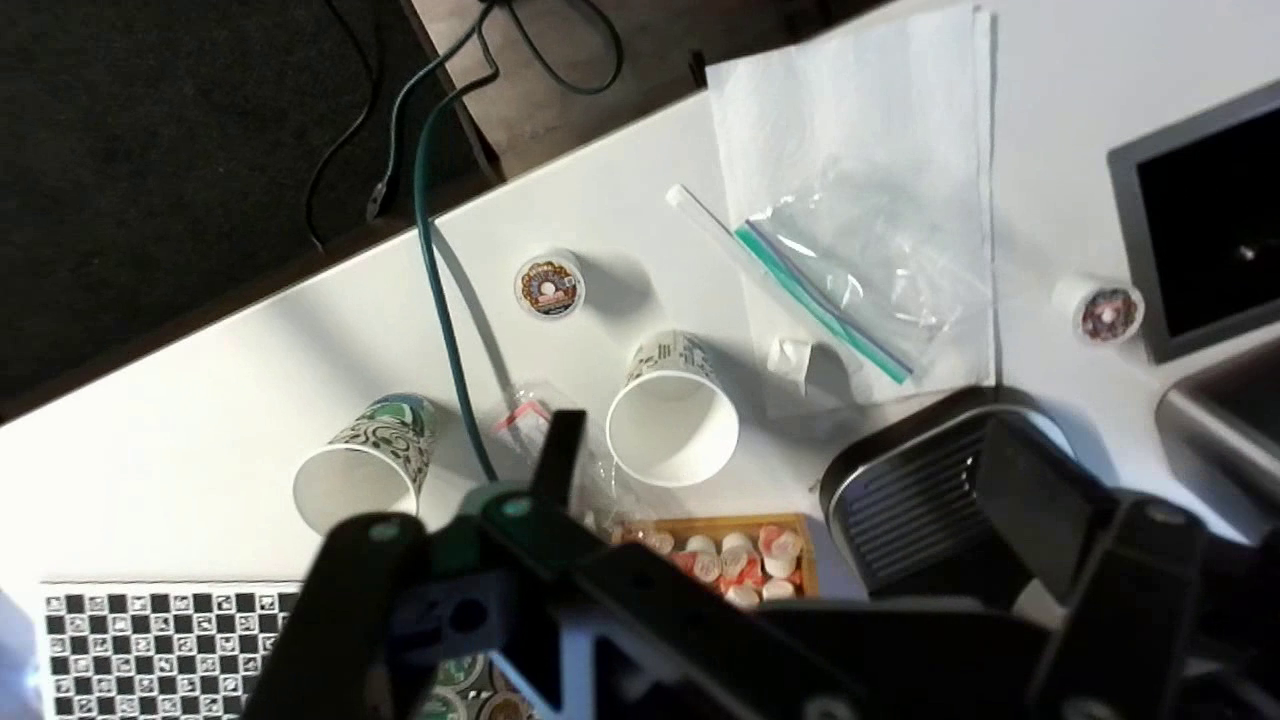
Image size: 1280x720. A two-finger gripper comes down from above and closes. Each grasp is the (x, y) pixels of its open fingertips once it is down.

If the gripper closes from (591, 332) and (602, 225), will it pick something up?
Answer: No

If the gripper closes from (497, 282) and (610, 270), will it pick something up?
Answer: Yes

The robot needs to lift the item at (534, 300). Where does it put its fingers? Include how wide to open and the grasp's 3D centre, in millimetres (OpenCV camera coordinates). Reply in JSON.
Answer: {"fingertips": [[509, 259], [597, 295]], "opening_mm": 70, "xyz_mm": [-69, -64, 548]}

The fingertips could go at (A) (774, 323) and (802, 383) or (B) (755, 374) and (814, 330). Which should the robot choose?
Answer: A

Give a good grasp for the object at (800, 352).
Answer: [[776, 385], [792, 319]]

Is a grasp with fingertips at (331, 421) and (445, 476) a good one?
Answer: Yes

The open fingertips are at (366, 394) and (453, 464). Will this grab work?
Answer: No

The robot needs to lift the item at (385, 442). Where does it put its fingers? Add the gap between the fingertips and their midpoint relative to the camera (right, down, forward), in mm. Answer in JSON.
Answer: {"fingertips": [[357, 411], [434, 483]], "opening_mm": 77, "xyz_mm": [-182, 62, 535]}

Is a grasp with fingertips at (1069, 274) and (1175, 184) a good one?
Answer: No

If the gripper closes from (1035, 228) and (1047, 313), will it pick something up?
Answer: No

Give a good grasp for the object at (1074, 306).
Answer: [[1053, 338], [1118, 261]]

